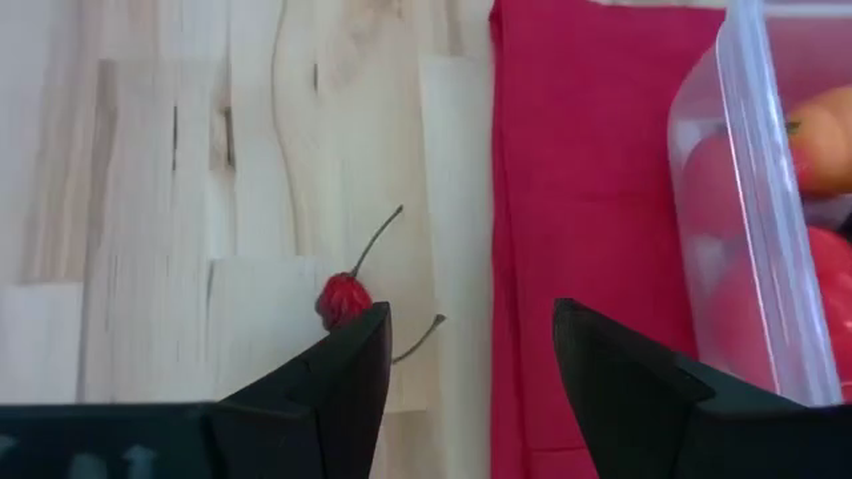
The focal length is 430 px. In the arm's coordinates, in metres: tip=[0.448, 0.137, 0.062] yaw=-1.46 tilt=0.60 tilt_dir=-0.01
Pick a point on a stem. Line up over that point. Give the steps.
Stem: pixel (397, 212)
Going straight down, the gripper lands at: (444, 330)
Offset right in the image ≈ -0.020 m
Offset up in the image ≈ 0.046 m
Image right, in the arm's axes = (cos(yaw), sin(yaw)) = (cos(-1.46), sin(-1.46)) = (0.111, -0.994)
Image up, in the arm's axes = (-sin(yaw), cos(yaw)) = (0.994, 0.111)
Move = offset right × image right + offset up × image up = -0.020 × (0.111, -0.994) + 0.046 × (0.994, 0.111) = (0.044, 0.025) m
New position = tip + move = (0.448, 0.137) + (0.044, 0.025) = (0.492, 0.162) m
Distance to move = √(0.044² + 0.025²) = 0.051 m
Lined up before moving (within 0.02 m)? 0.051 ≥ 0.02, so no
